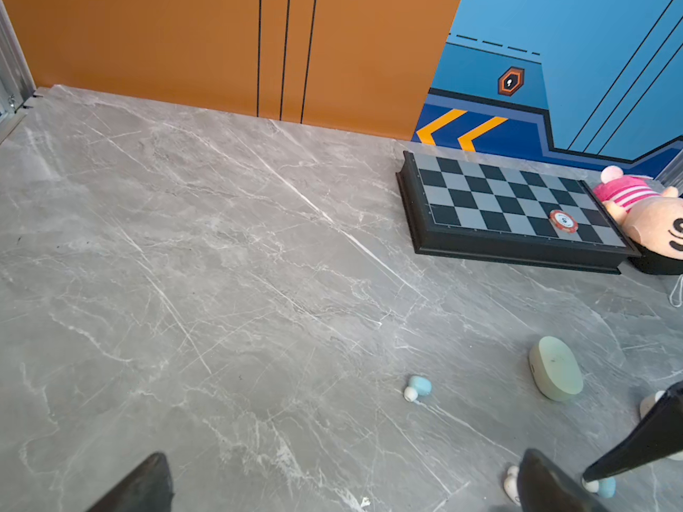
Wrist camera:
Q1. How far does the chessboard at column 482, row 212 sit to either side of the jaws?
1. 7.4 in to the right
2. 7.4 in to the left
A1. 1

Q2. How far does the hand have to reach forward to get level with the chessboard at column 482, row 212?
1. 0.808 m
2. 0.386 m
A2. 2

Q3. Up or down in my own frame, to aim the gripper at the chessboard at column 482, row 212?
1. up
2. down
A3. 2

